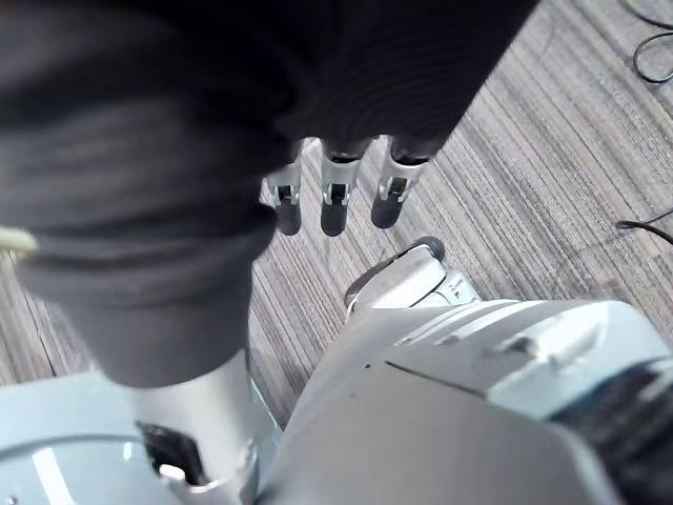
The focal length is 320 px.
**Question:** Is the surface at (561, 339) less than 30 centimeters away from where the picture was taken? Yes or no?
**Answer:** yes

**Question:** How far is the surface at (396, 463) from me, looking through this camera?
**Answer:** The surface at (396, 463) sits about 9.5 centimeters away.

**Question:** At what distance from the camera does the surface at (565, 35) appear?
**Answer:** Estimated at 54.9 centimeters.

**Question:** Distance to the surface at (334, 107) exceeds distance to the surface at (38, 155) by how much?
**Answer:** About 2.9 centimeters further away.

**Question:** From the camera, how far is the surface at (483, 186)?
**Answer:** Estimated at 55.5 centimeters.

**Question:** How far into the scene is the surface at (33, 115), counting from the camera?
**Answer:** Roughly 3.7 centimeters from the viewpoint.

**Question:** need distance the surface at (33, 115) to the surface at (334, 107)
**Answer:** The distance is about 5.1 centimeters.

